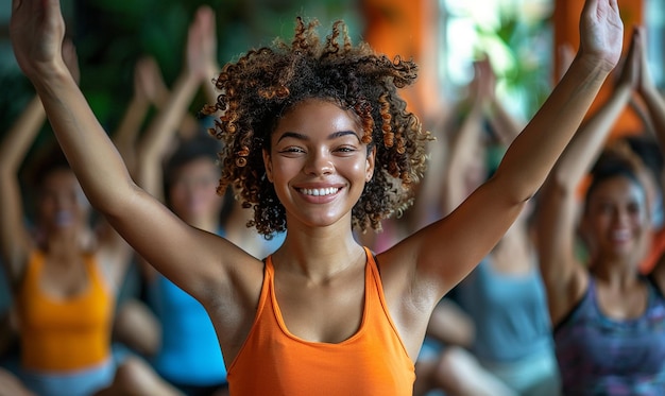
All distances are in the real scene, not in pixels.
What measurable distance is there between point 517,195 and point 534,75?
510 cm

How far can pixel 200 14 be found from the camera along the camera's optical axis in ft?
9.98

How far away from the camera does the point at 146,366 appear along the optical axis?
130 inches

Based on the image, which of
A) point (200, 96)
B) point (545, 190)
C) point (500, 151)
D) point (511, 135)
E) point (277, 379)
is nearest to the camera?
point (277, 379)

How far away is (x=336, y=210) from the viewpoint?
1.69 meters

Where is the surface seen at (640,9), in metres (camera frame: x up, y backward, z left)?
(0.89, -4.56, -1.46)

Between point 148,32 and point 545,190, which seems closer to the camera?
point 545,190

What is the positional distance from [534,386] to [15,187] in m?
1.98

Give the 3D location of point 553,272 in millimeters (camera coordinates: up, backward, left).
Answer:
(-200, -2594, -596)

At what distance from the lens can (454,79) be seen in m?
8.37

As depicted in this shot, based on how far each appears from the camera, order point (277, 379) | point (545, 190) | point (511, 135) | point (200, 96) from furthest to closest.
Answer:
point (200, 96), point (511, 135), point (545, 190), point (277, 379)

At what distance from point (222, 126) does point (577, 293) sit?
1260 mm

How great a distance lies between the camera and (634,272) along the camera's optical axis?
2.68 m

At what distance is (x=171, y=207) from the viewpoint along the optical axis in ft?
11.3

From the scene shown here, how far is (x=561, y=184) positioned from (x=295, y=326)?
1.05 m

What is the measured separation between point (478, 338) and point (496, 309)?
0.47ft

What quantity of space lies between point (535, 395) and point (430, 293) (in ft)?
6.45

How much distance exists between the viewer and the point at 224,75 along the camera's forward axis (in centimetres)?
177

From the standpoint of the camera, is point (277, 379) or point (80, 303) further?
point (80, 303)

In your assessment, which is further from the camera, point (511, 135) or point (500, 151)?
point (500, 151)

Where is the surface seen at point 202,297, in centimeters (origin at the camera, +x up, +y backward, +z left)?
(-18, -173, 23)

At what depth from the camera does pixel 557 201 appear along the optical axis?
2490 mm

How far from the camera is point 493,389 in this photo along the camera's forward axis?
3.36 metres
